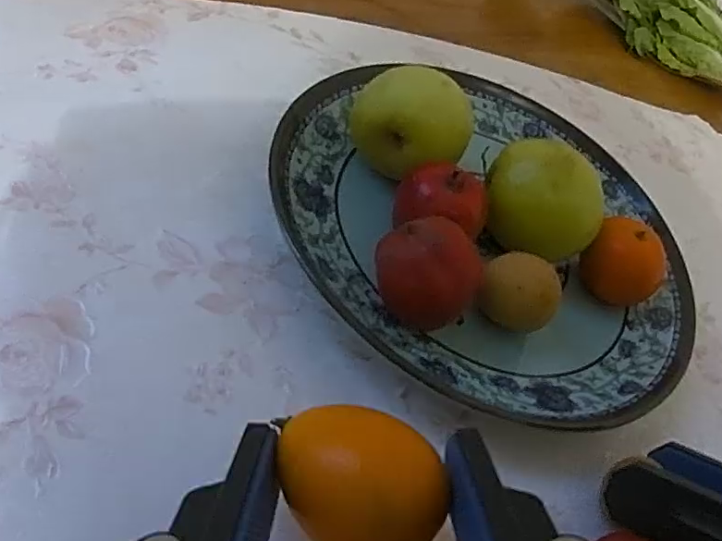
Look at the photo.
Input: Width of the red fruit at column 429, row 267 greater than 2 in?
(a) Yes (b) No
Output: b
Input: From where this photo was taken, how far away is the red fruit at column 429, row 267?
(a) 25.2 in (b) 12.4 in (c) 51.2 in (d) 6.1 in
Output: d
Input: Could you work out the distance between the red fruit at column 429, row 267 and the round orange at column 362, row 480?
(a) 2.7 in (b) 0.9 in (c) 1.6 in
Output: a
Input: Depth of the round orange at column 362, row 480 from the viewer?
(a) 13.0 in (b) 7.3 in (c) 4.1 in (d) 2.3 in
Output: c
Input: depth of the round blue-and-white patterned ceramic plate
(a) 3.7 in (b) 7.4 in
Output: b
